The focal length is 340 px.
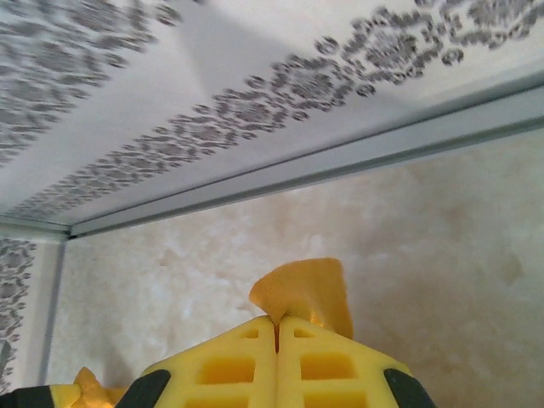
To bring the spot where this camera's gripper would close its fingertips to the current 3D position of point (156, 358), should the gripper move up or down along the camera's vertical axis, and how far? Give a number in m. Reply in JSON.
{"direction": "down", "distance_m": 0.152}

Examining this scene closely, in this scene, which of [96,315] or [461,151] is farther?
[96,315]

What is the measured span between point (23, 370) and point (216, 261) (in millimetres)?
559

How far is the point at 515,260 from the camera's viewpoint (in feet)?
0.671

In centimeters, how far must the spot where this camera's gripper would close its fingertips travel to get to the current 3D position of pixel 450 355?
18.0

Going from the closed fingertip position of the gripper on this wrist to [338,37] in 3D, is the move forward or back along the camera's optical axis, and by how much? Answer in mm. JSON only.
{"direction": "forward", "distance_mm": 105}

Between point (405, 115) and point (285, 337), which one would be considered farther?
point (405, 115)

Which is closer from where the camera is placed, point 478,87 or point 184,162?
point 478,87

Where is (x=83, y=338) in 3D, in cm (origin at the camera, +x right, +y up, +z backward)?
(-31.2, -21.7, -54.8)

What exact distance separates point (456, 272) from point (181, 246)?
1.024ft

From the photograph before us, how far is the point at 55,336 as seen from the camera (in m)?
0.621

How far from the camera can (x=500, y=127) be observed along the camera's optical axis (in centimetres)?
22.8

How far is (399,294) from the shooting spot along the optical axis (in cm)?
24.5

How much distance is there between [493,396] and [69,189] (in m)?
0.534

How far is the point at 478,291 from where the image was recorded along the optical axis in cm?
21.4

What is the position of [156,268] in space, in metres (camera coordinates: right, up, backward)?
(-0.155, -0.082, -0.449)

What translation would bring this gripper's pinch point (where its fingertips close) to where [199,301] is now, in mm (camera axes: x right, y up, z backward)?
(-84, -72, -289)

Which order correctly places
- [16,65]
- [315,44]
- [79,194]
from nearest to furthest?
[315,44], [16,65], [79,194]

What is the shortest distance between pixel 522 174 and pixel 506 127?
0.037m

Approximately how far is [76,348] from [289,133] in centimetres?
52.5

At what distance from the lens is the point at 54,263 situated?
2.335 feet

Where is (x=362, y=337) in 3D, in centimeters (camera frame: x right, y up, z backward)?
(6.9, -10.0, -25.6)

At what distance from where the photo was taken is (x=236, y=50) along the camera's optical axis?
0.211 meters

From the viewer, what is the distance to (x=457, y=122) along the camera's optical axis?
247 mm

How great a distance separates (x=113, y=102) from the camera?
0.886 ft

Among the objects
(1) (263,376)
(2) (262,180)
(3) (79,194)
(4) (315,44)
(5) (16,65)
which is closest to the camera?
(1) (263,376)

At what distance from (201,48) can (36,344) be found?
72.9 centimetres
